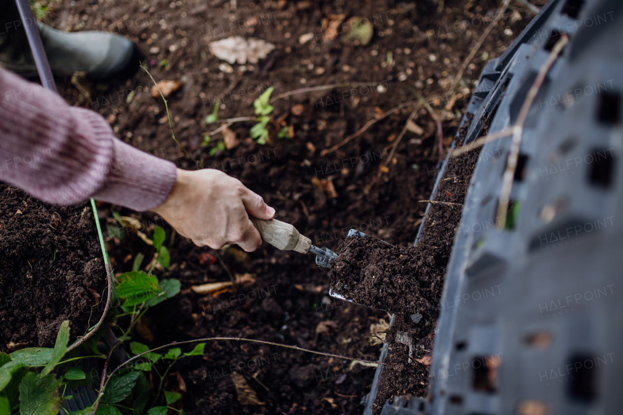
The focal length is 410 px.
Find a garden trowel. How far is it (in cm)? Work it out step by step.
Location: (298, 243)
Edge pixels: (250, 217), (360, 304)
Size in pixels = √((360 − 250)² + (304 − 217)²) = 140 px
Real size ≈ 15.1 cm
Depth = focal length × real size / size in pixels = 410 × 15.1 / 140 = 44.2 cm
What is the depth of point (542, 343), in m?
0.234
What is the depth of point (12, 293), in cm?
45.4
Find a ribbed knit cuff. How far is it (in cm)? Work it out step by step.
Location: (136, 179)
Edge pixels: (106, 175), (174, 183)
Size in pixels = √((174 − 106)² + (183 − 175)²) = 68 px
Real size ≈ 6.3 cm
Depth = focal length × real size / size in pixels = 410 × 6.3 / 68 = 38.0 cm
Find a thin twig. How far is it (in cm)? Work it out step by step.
Location: (241, 339)
Edge pixels: (119, 365), (385, 363)
Size in pixels = √((385 − 119)² + (365 − 363)²) = 266 px
Real size ≈ 29.4 cm
Depth = focal length × real size / size in pixels = 410 × 29.4 / 266 = 45.3 cm
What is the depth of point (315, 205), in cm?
62.8
